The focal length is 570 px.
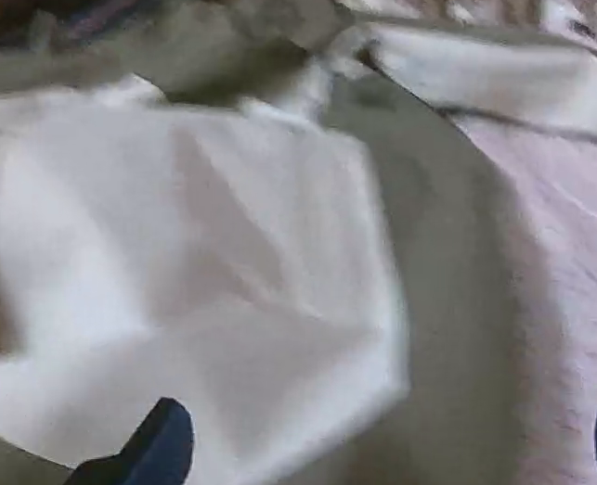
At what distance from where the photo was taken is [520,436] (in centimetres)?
15.6

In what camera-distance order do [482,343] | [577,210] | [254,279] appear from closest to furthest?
[482,343]
[254,279]
[577,210]

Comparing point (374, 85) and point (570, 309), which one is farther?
point (374, 85)

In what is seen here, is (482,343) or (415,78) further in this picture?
(415,78)

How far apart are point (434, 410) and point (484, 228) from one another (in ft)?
0.303

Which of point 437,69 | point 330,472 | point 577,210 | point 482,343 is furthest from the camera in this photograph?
point 437,69

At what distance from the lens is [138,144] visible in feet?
0.733

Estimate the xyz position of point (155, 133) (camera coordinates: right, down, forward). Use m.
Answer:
(-0.061, -0.045, 0.233)

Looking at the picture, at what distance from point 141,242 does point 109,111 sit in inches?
3.36

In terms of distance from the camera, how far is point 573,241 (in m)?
0.253

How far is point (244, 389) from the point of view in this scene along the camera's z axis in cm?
17.5

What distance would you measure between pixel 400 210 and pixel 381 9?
1.382 ft

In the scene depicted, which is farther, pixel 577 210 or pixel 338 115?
pixel 338 115

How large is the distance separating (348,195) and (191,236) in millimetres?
78

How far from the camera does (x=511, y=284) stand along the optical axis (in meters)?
0.198

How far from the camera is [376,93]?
1.140 feet

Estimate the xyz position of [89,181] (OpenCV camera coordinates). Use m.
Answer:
(-0.078, -0.022, 0.202)

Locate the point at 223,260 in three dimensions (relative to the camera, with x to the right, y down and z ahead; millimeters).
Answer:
(-27, 6, 200)

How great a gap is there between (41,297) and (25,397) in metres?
0.046

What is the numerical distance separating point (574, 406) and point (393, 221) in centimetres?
10.7

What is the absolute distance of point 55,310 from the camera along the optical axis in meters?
0.202

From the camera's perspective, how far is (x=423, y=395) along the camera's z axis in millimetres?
160

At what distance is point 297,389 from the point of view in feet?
0.590
